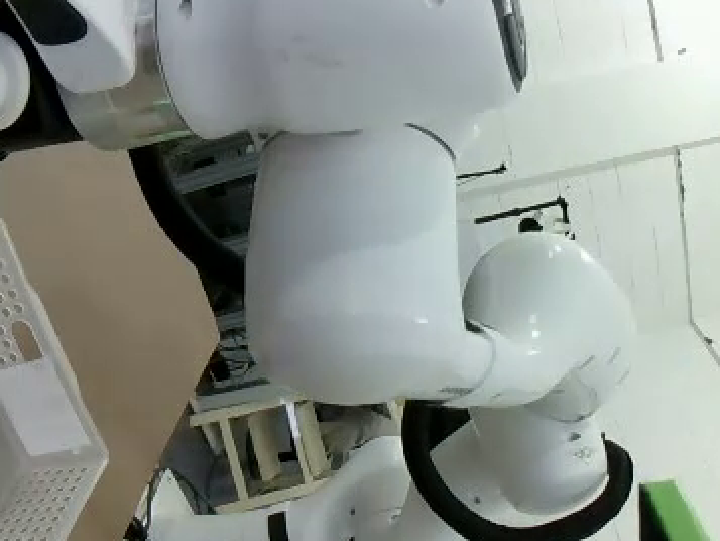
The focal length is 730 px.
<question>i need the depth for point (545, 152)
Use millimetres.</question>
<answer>Depth: 4139 mm.</answer>
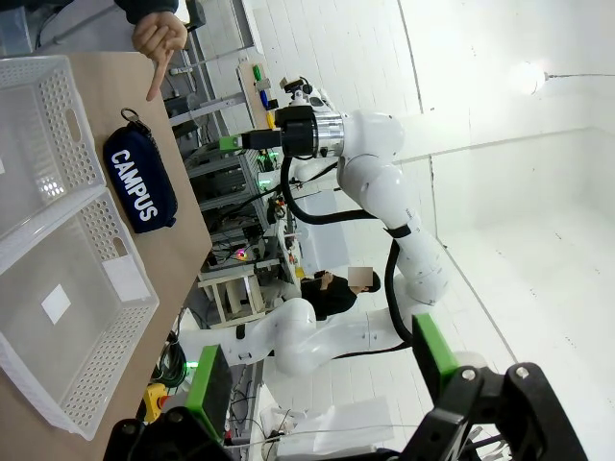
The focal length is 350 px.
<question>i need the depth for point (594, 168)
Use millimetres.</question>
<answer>Depth: 3882 mm.</answer>
